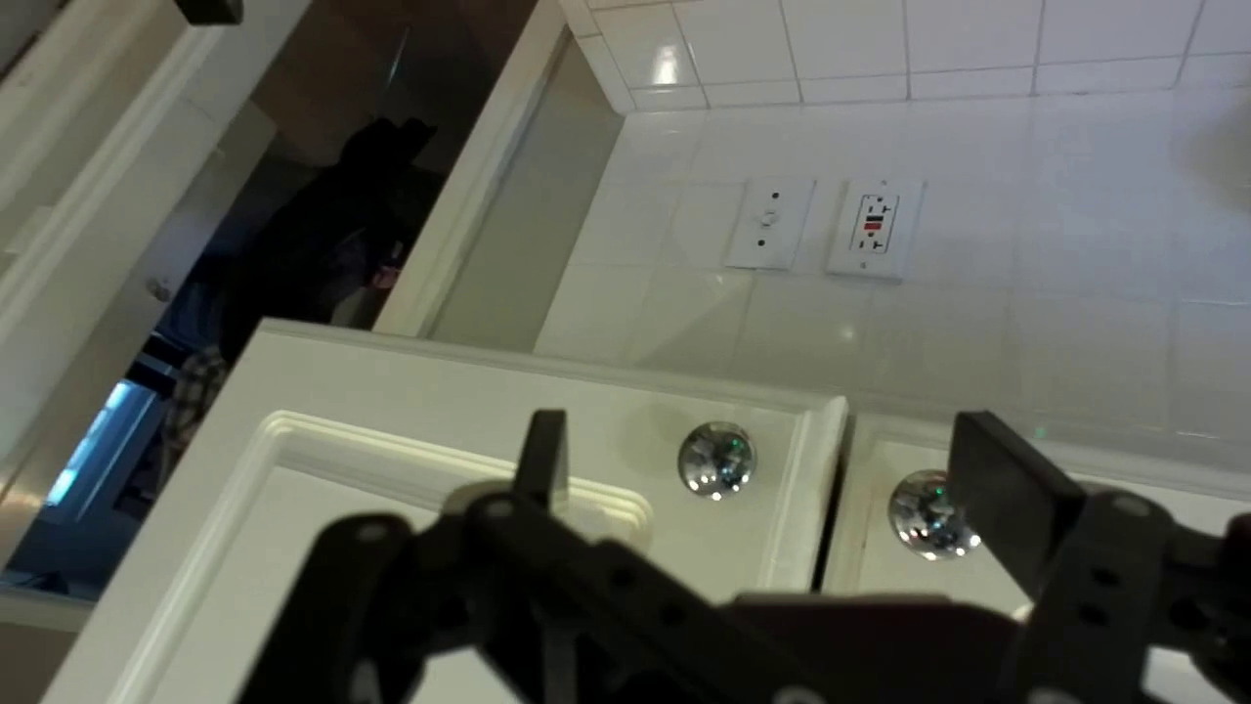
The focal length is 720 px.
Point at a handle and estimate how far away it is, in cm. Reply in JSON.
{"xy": [718, 461], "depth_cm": 27.6}
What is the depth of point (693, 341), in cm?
71.8
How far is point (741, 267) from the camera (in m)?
0.738
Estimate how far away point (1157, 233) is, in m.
0.609
